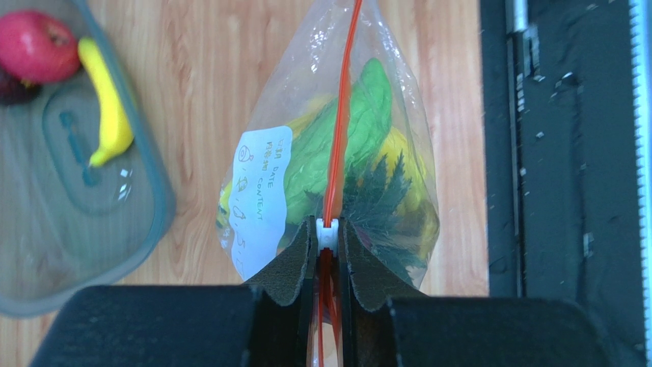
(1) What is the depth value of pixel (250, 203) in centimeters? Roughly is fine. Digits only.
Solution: 18
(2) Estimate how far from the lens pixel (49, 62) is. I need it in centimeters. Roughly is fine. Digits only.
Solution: 38
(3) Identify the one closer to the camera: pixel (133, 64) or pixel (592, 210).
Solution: pixel (592, 210)
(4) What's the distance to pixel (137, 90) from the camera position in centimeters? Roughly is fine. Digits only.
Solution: 42
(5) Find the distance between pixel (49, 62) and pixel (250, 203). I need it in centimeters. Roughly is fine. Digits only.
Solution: 39
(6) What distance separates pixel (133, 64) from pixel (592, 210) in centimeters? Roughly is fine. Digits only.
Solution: 58
